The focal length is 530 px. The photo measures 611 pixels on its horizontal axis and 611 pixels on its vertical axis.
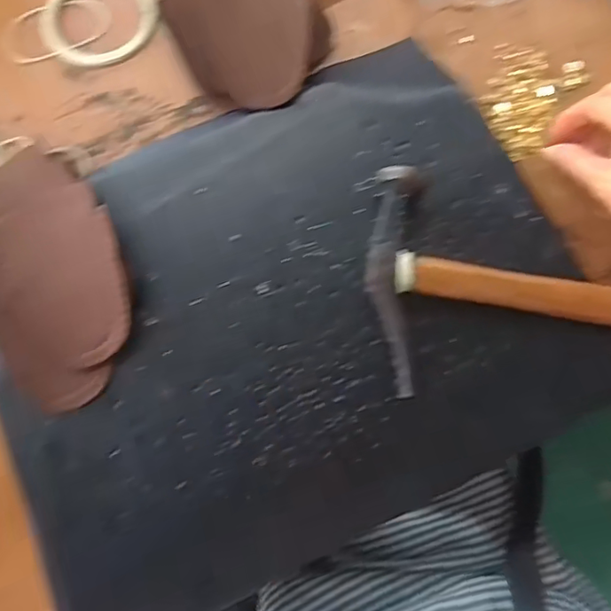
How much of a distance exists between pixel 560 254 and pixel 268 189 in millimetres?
211

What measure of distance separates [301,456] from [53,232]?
22.9 cm

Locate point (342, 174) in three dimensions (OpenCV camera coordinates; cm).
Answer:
(2.6, -9.8, 38.4)

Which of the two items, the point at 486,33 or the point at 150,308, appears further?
the point at 486,33

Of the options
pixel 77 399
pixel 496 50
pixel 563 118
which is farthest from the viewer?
pixel 496 50

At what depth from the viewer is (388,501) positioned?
382 mm

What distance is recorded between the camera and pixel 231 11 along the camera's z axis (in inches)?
15.86

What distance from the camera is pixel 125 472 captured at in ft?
1.160

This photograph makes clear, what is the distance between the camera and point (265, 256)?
1.254 feet

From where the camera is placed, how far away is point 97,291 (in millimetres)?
357

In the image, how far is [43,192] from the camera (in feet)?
1.208

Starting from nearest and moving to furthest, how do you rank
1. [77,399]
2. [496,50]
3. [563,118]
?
[77,399] < [563,118] < [496,50]

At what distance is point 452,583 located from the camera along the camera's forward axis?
424 mm

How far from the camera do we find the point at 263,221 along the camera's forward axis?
0.384m

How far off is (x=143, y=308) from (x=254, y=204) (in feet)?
0.358

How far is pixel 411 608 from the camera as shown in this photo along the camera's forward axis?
0.415m

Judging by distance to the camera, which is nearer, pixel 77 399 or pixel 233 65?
pixel 77 399

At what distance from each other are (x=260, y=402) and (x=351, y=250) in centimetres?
12.4

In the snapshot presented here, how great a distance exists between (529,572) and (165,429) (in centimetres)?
29.0

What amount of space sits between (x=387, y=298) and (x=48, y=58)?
0.352 metres

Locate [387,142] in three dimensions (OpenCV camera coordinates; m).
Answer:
(0.061, -0.124, 0.393)

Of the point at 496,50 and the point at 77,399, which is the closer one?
the point at 77,399

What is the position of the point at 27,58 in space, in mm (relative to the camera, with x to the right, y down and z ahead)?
(-241, -214, 427)
